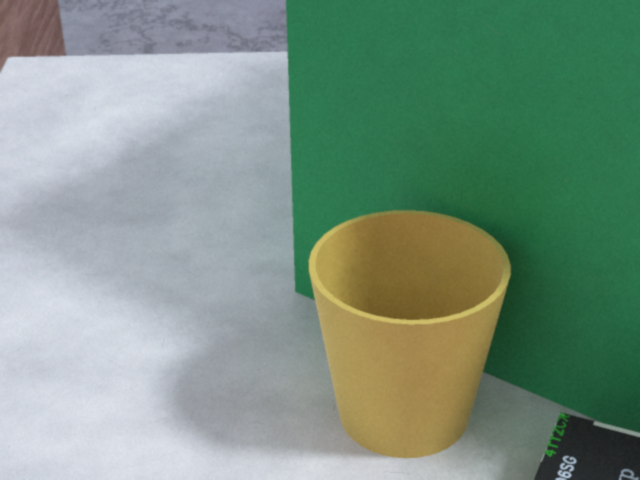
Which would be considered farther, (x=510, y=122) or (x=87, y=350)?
(x=87, y=350)

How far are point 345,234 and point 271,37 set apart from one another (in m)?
2.753

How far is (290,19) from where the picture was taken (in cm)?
56.5

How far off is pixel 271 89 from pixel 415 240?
0.346 meters

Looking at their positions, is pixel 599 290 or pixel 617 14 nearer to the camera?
pixel 617 14

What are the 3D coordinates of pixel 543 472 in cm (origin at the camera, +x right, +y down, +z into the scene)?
(9.6, 10.0, 49.4)

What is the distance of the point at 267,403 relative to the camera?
578 mm

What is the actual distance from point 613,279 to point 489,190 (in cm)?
7.0

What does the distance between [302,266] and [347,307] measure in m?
0.151

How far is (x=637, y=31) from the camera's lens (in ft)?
1.501

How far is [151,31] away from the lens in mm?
3287

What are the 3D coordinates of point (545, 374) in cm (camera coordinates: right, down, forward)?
(11.1, 6.6, 57.0)

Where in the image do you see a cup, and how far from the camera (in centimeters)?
(401, 361), 49.9 centimeters

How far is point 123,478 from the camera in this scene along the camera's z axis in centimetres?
53.5

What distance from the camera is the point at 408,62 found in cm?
53.3

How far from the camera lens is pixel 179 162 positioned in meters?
0.785

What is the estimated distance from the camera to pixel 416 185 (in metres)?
0.565

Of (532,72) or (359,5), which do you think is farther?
(359,5)
